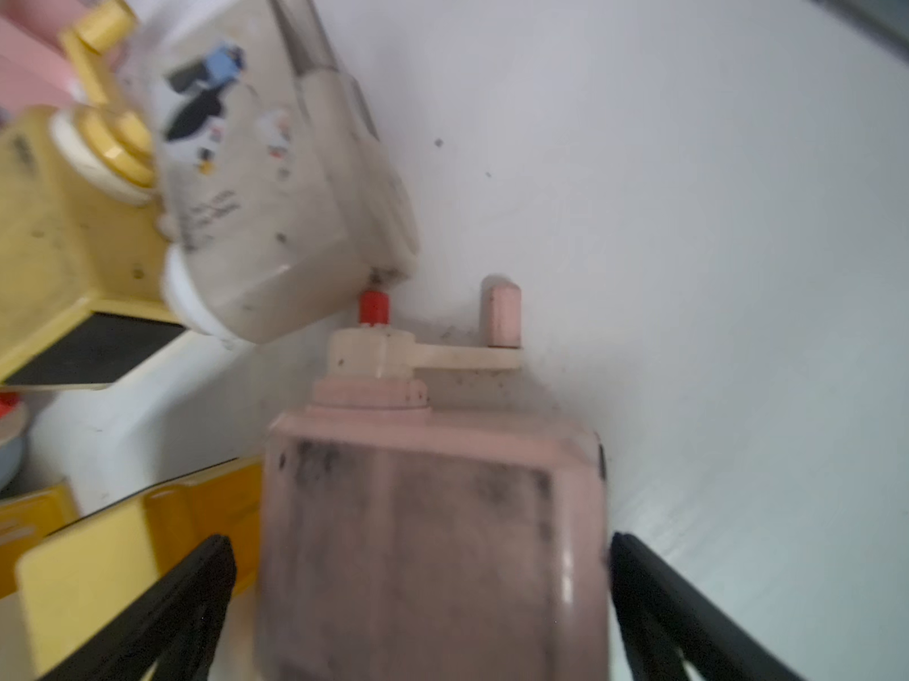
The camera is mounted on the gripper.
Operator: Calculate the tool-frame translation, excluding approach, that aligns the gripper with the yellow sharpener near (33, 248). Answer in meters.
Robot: left 0.122 meters, then up 0.058 meters
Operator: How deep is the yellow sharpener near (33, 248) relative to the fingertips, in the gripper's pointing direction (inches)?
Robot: approximately 2.1 inches
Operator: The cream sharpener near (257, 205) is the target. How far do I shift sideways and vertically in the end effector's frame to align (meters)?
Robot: left 0.047 meters, then up 0.071 meters
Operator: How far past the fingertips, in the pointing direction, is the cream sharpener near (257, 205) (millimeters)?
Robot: approximately 47 millimeters
